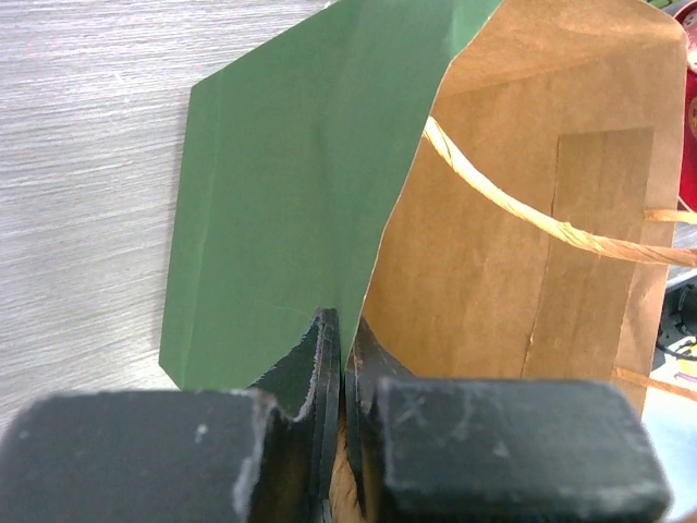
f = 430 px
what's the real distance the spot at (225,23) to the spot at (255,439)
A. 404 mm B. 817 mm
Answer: A
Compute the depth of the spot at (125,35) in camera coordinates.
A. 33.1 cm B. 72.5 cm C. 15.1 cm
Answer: A
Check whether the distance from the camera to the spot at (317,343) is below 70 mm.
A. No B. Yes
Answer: A
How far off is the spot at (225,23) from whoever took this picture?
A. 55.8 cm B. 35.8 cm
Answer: B
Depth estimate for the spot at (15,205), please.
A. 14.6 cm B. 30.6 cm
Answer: B
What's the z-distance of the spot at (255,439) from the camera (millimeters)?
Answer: 31 mm.
